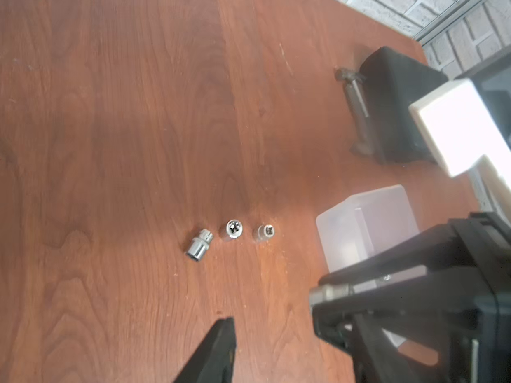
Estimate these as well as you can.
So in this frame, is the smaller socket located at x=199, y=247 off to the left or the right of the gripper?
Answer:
Left.
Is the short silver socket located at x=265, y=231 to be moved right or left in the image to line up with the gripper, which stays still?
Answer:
Right.
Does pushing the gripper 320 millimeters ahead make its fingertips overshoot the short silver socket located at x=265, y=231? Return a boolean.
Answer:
True
